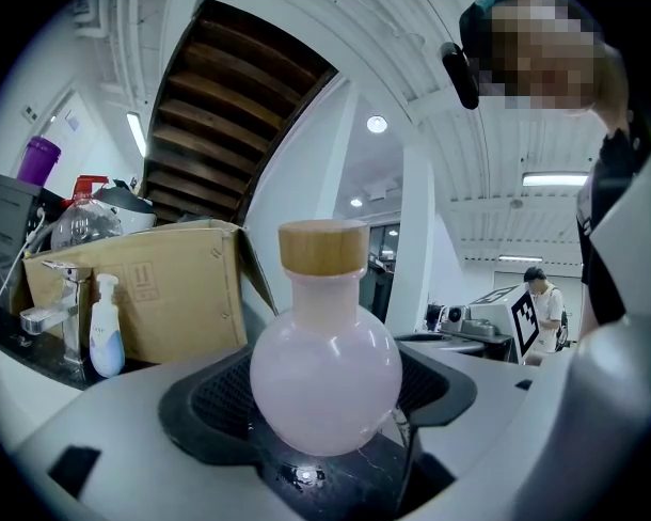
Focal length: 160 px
The depth of point [471, 250] is 365 cm.
From the look of it, point [283, 182] is 125 cm from the camera.
From point [297, 130] to point [275, 300] it is 177 cm.
For point [414, 217] versus point [297, 130], the deeper object is point [297, 130].
Along the camera's viewing axis, point [314, 150] is 95 cm out.
